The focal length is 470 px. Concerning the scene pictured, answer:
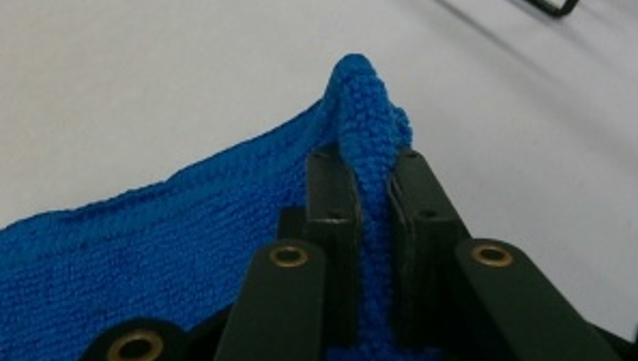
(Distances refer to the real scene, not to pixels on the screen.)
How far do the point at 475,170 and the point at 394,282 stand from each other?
0.08 meters

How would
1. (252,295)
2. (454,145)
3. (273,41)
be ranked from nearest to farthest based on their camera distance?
(252,295) < (454,145) < (273,41)

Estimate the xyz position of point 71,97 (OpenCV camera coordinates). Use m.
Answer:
(-0.092, -0.031, 0.172)

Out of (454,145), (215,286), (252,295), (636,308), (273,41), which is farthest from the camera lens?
(273,41)

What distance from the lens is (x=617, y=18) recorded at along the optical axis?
0.18m

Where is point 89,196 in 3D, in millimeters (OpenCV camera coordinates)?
(-76, 5, 154)

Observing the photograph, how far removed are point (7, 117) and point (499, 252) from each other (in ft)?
0.58

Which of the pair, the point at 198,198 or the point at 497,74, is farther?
the point at 497,74

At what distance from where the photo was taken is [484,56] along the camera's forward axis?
173 mm

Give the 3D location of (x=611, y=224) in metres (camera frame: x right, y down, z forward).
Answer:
(0.089, 0.013, 0.143)

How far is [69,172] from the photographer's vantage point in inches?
6.23

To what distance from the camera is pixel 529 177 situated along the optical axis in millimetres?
151

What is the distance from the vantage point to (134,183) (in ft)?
0.51

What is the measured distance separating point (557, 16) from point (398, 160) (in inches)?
5.10

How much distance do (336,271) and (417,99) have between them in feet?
0.34

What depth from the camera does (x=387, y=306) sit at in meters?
0.08

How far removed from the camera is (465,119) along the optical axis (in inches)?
6.35

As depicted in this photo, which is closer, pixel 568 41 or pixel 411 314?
pixel 411 314

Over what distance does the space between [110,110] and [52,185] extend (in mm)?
33

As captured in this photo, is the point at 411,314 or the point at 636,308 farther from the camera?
the point at 636,308

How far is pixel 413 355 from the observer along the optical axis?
8.0 cm

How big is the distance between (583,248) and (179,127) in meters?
0.14

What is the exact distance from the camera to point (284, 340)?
0.06 meters
